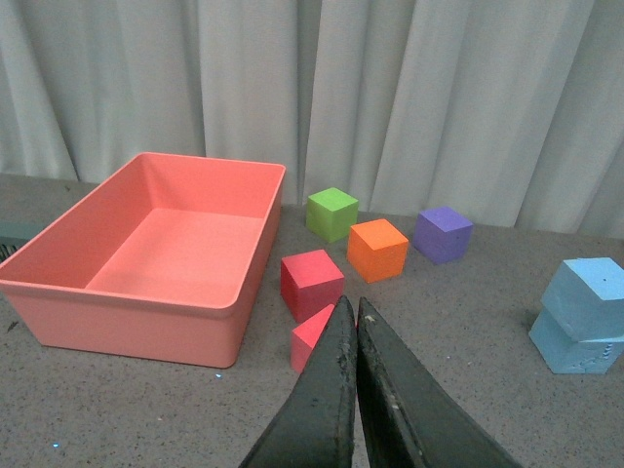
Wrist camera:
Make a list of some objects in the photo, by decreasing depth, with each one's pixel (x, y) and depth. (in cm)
1. gray curtain: [499, 112]; 60.8 cm
2. green cube: [331, 213]; 60.5 cm
3. purple cube: [442, 234]; 57.5 cm
4. pink plastic bin: [166, 259]; 56.8 cm
5. orange cube: [376, 249]; 51.7 cm
6. red block: [310, 281]; 45.3 cm
7. light blue cube: [562, 354]; 42.1 cm
8. light blue cube: [585, 296]; 38.3 cm
9. red block: [305, 336]; 38.2 cm

